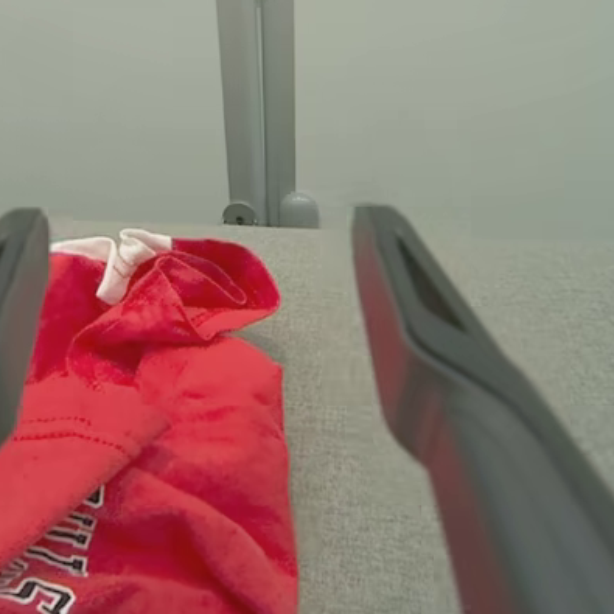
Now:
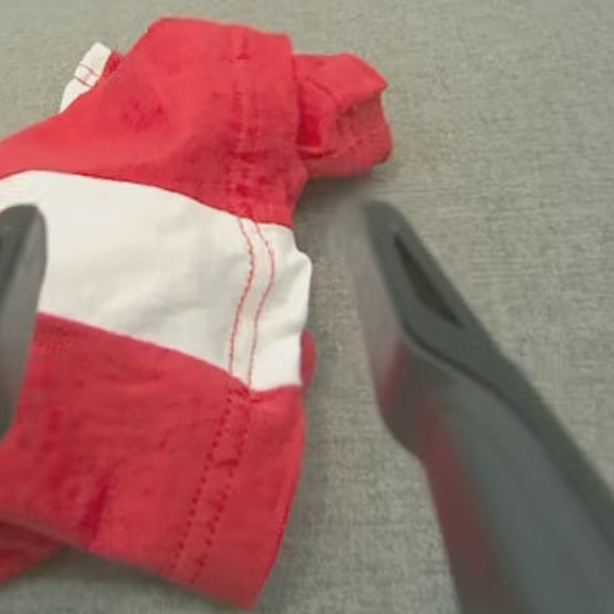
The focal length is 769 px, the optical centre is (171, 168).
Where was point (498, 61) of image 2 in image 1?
hidden
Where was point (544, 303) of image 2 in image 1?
out of view
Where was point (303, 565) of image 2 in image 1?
out of view
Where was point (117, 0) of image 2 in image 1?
hidden
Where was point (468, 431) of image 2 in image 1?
on the gripper
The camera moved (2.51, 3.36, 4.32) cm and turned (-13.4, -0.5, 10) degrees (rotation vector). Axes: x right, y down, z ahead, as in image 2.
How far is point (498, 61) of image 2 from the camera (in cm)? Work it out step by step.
In image 1: hidden, so can't triangulate
Depth by eye ≈ 27.5 cm
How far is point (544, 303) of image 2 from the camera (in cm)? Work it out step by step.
In image 1: out of view, so can't triangulate
Depth by eye ≈ 19.2 cm
